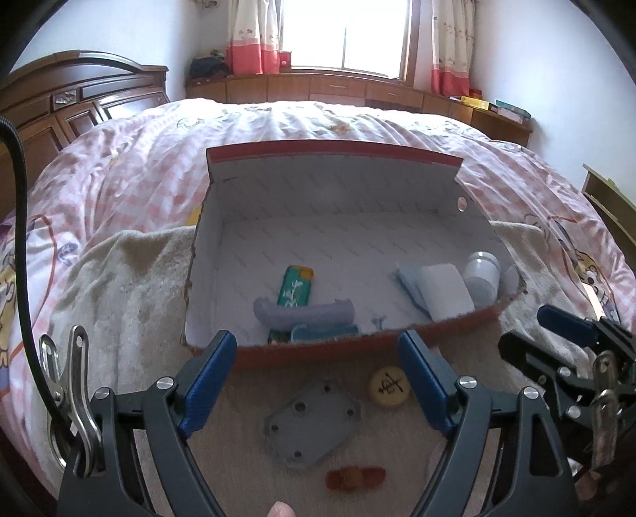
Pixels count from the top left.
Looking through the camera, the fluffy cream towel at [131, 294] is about seven inches away.
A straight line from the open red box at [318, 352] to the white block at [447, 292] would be four inches long.
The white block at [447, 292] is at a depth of seven inches.
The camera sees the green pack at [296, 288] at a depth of eight inches.
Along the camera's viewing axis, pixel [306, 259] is nine inches out.
